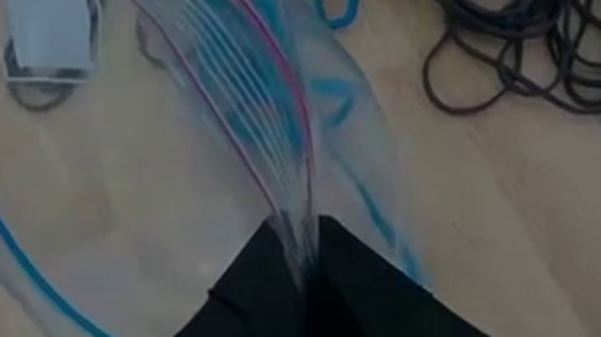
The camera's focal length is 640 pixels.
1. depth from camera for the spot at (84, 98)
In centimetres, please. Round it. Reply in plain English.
25 centimetres from the camera.
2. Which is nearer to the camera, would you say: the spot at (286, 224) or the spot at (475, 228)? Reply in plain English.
The spot at (286, 224) is the nearer one.
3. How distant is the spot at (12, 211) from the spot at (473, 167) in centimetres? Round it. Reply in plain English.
It's about 17 centimetres.
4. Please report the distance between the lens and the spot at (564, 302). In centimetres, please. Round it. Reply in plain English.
23 centimetres, roughly.
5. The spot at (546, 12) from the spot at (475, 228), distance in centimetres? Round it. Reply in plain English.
It's about 8 centimetres.
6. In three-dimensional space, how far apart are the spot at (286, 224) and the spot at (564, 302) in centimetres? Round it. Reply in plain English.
Just about 16 centimetres.
